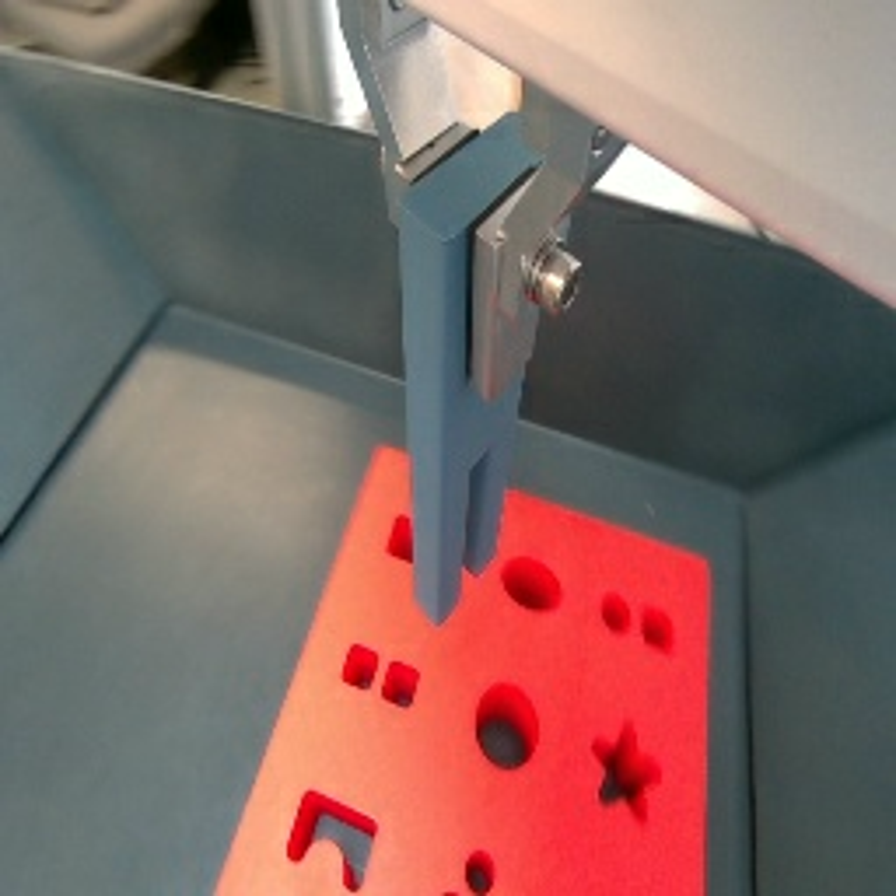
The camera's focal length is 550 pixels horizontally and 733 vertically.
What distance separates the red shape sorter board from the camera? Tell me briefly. About 300 mm from the camera.
